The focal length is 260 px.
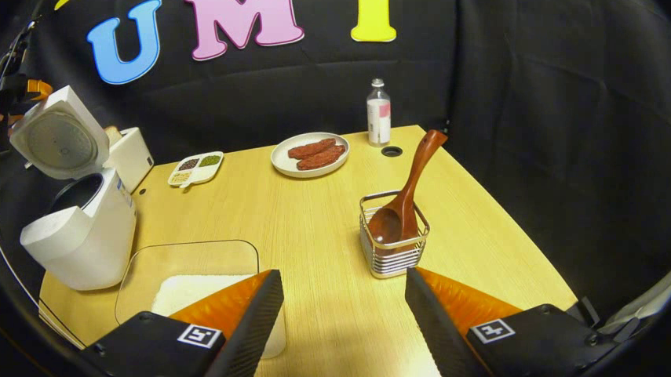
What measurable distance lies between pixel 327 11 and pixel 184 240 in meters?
0.804

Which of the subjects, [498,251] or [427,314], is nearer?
[427,314]

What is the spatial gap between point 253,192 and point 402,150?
1.270 ft

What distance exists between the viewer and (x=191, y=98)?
0.643 m

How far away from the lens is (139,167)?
594 millimetres

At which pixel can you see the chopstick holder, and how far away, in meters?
(395, 248), 0.296 meters

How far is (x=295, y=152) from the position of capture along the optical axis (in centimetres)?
64.2

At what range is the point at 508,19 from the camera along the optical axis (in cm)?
50.0

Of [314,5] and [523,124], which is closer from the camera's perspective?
[314,5]

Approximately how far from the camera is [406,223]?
300 millimetres

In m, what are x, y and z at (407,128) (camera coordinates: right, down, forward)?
(0.228, -0.213, 0.745)

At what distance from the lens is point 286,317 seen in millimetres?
292

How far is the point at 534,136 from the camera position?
2.021 ft

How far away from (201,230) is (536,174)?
969 mm

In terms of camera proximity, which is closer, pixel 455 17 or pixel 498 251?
pixel 498 251

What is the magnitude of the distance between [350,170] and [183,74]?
0.607 m

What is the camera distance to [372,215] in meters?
0.344

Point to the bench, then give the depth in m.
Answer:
[308, 228], 0.435 m

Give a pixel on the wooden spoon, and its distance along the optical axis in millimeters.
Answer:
(406,193), 315 millimeters

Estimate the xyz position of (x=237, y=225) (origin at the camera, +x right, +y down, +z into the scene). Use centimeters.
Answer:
(-18.8, 8.3, 45.3)
